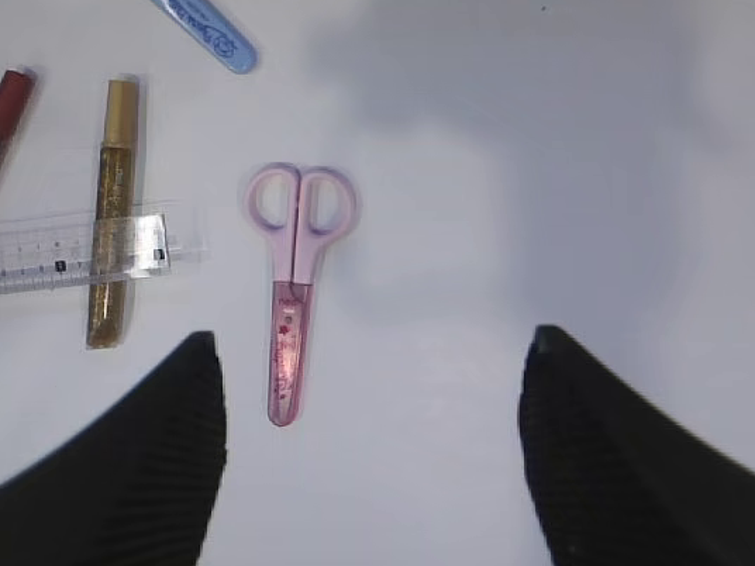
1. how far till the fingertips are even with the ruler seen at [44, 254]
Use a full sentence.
In the gripper's forward direction, the gap from the tips to the ruler seen at [44, 254] measures 205 millimeters.
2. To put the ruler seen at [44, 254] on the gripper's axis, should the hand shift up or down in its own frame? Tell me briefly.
Move the gripper down.
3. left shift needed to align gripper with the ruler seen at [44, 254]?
yes
